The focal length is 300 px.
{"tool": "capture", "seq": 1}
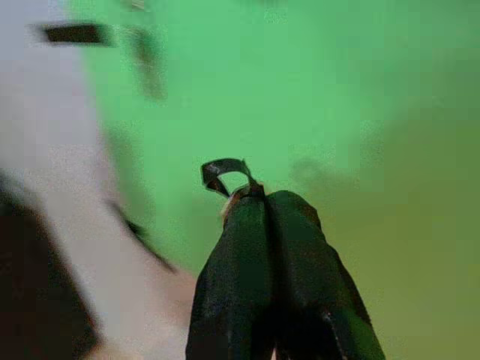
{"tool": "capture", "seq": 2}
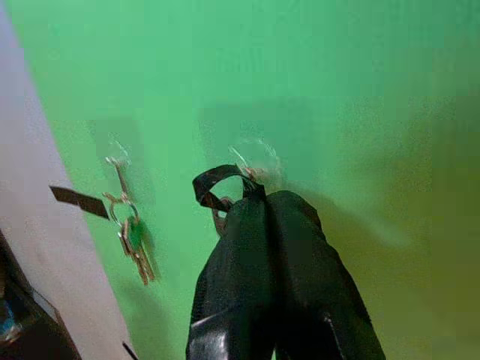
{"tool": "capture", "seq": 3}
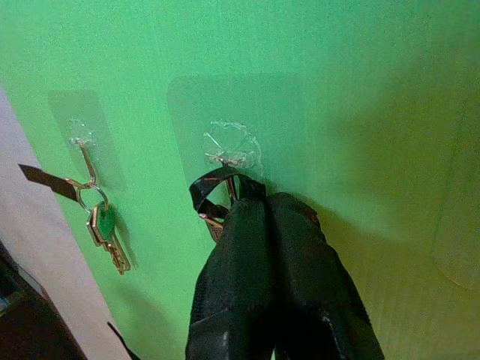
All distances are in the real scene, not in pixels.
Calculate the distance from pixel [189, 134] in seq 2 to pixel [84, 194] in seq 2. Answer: ~14.8 centimeters
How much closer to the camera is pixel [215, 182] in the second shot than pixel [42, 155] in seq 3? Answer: 10.3 centimeters
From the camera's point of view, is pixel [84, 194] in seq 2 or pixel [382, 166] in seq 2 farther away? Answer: Pixel [84, 194] in seq 2
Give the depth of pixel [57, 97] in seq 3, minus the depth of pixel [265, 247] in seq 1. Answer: 9.3 centimeters
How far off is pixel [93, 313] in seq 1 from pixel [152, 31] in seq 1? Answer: ~89.3 centimeters
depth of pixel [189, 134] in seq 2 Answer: ~12.8 centimeters
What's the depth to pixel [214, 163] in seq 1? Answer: ~10.8 centimeters
